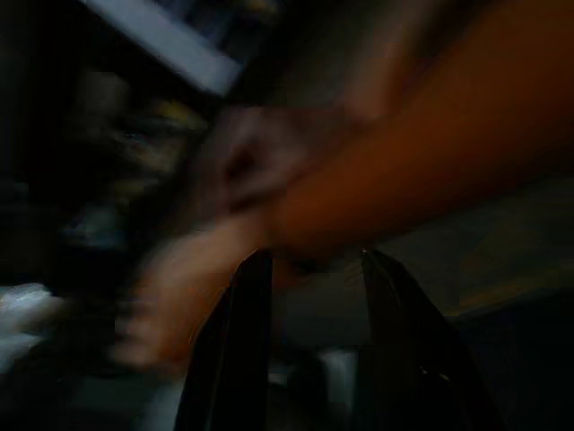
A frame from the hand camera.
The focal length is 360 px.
> Pixel column 511, row 294: more than 41 centimeters from the lens or not?
yep
> Which sits closer to the camera, pixel column 253, row 267 or pixel column 469, row 261, in this frame?
pixel column 253, row 267
> Compute the depth of pixel column 495, row 230 in camera coordinates. [cm]
80.9 centimeters
> Quick one: depth of pixel column 520, row 268? [cm]
85.1 centimeters
